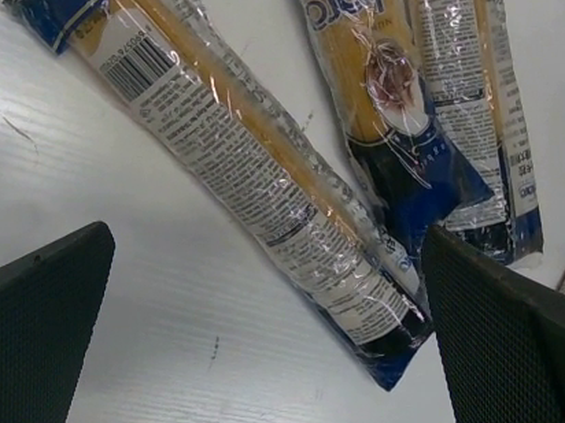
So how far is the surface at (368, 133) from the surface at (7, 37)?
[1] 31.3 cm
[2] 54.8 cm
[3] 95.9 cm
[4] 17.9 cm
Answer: 4
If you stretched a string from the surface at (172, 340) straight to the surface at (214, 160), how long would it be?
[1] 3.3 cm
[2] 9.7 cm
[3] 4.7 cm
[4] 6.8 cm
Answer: 2
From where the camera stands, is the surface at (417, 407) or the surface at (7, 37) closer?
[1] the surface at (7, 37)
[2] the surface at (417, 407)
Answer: 1
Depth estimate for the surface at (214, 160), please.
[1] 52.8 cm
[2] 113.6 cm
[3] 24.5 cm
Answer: 3
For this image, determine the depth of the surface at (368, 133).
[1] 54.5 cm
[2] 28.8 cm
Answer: 2
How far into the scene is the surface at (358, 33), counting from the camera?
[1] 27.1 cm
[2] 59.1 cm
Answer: 1
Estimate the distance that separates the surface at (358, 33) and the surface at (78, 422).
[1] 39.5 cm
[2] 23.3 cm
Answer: 2
